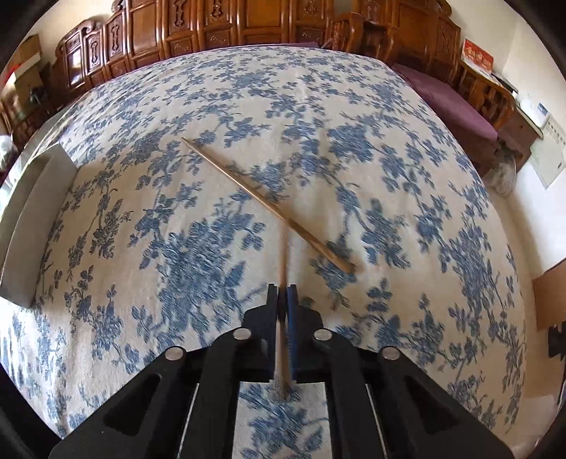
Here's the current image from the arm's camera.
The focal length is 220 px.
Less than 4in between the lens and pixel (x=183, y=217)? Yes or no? no
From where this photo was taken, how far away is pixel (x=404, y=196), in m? It's about 0.170m away.
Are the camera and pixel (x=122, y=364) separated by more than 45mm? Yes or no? yes
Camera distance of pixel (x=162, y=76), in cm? Estimated at 32.7cm.
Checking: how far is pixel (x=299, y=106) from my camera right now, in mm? Looks like 232mm.
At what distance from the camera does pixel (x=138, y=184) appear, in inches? That's 6.8in.
